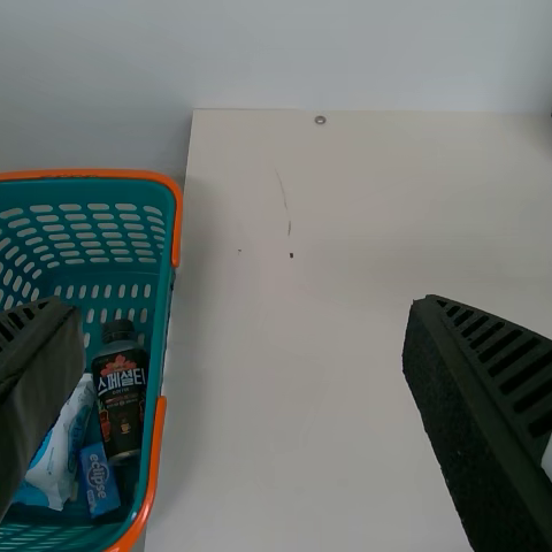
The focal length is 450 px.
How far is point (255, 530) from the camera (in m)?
0.381
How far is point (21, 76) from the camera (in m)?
0.549
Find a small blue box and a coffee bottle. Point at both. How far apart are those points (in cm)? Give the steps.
Small blue box: at (98, 481), depth ~ 50.1 cm
Coffee bottle: at (122, 397), depth ~ 49.9 cm
Difference across the image ~ 10.0 cm
Depth difference = 50.1 - 49.9 = 0.2 cm
Distance = sqrt(difference across the image**2 + depth difference**2) = sqrt(10.0**2 + 0.2**2) = 10.0 cm
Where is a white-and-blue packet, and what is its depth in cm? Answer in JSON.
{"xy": [54, 465], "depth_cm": 48.4}
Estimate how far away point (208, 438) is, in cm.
41.4
